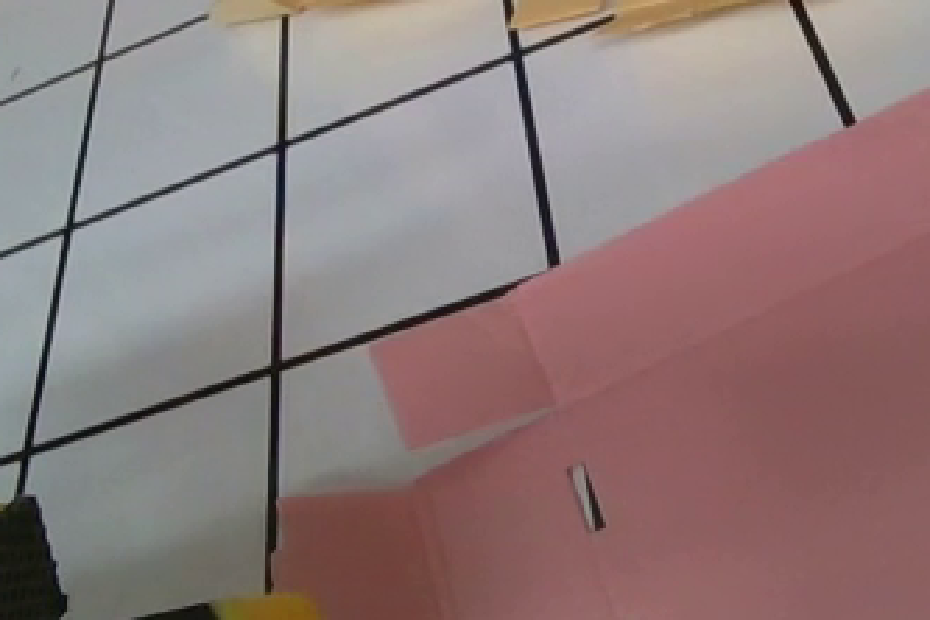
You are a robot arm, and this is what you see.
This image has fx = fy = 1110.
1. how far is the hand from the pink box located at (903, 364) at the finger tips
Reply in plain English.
The pink box located at (903, 364) is located 0.214 meters from the end effector's fingertips.
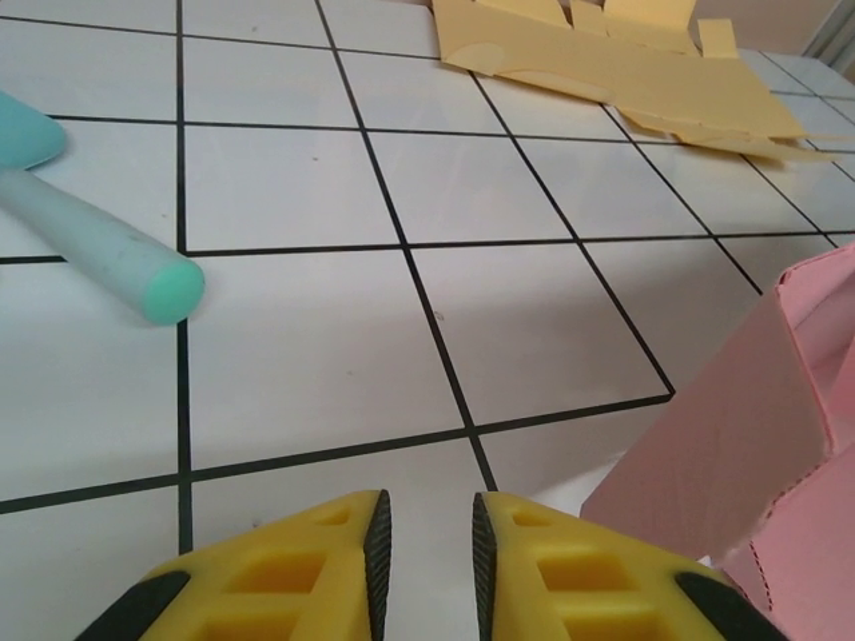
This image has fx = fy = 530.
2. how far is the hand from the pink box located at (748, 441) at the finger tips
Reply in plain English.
The pink box located at (748, 441) is located 0.058 meters from the end effector's fingertips.
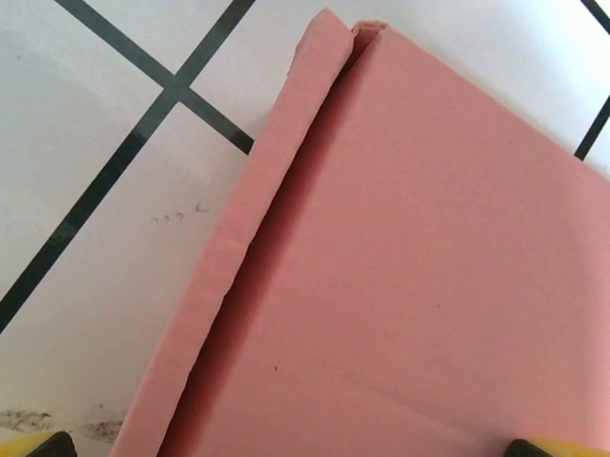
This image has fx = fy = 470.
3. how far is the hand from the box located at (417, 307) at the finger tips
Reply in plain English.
The box located at (417, 307) is located 0.039 meters from the end effector's fingertips.
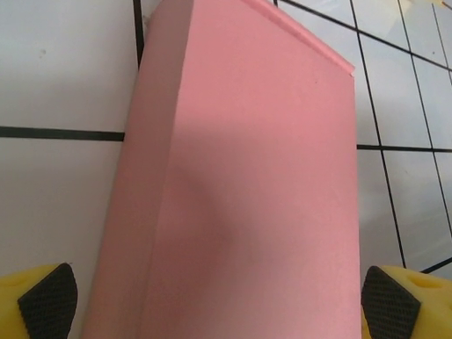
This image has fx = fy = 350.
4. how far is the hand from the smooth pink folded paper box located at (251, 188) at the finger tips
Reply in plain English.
The smooth pink folded paper box is located 0.039 meters from the end effector's fingertips.
